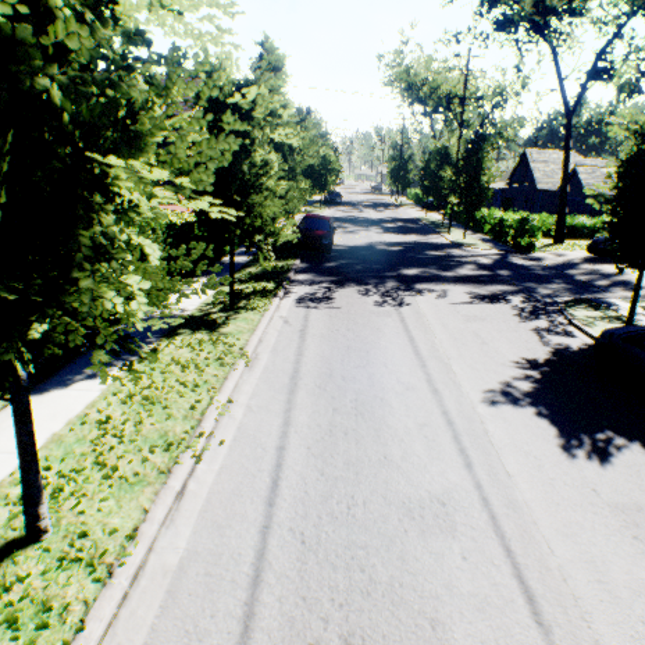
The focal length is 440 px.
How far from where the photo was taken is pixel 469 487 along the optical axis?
596 cm

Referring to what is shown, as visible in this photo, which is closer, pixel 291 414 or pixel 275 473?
pixel 275 473

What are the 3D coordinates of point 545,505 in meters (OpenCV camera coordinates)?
(2.87, 2.33, 5.64)

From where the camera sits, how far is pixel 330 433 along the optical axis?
23.5 ft

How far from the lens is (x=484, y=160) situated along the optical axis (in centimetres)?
2621

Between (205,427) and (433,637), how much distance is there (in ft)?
13.9

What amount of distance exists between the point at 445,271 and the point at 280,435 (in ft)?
45.6

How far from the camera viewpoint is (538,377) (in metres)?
9.18

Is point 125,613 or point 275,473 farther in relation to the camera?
point 275,473

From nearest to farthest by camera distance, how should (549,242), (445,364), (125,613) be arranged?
(125,613) < (445,364) < (549,242)

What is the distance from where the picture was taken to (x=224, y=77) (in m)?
10.3

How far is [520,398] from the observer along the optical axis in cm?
830

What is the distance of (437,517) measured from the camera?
17.9 ft

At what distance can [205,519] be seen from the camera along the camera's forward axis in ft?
18.0

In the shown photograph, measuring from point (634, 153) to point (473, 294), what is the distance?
261 inches

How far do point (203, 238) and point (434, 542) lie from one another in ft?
45.8

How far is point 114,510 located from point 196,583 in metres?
1.42

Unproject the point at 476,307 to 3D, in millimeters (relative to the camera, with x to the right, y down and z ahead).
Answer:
(4953, -491, 13889)

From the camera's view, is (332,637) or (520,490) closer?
(332,637)

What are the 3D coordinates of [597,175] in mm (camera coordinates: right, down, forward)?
(23614, -12628, 35464)

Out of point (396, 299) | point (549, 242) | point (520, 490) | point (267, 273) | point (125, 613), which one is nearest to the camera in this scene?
point (125, 613)

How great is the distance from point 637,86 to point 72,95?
3207 centimetres

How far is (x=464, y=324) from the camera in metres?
12.3
